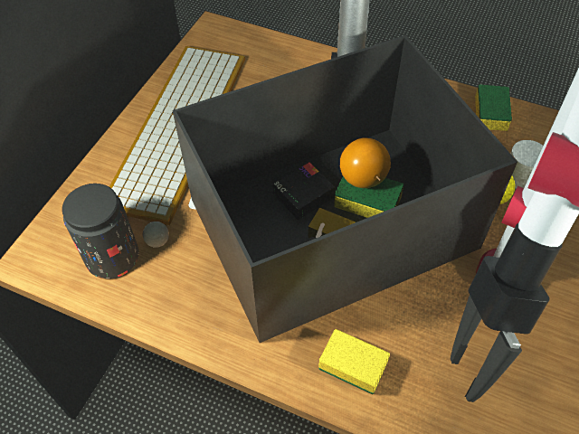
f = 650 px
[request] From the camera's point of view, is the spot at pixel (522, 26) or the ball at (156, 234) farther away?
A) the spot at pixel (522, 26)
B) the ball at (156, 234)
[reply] A
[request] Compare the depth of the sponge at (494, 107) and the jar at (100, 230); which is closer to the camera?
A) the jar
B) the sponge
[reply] A
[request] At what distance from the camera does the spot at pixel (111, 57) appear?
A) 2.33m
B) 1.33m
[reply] B
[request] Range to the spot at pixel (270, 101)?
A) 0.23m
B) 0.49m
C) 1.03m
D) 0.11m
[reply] C
